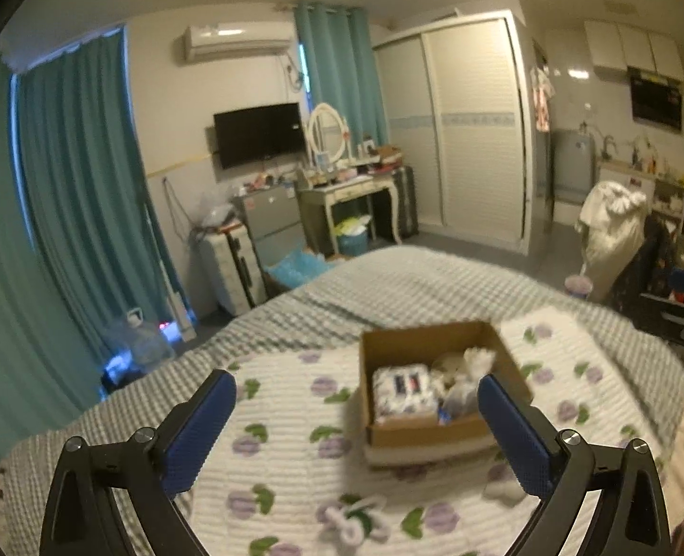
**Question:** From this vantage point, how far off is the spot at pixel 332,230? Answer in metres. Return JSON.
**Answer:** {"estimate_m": 2.21}

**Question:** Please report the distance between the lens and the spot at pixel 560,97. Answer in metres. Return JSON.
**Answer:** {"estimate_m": 2.19}

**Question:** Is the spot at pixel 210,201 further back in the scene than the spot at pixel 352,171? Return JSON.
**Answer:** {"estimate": false}

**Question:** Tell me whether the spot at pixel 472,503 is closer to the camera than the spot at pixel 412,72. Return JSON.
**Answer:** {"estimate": true}

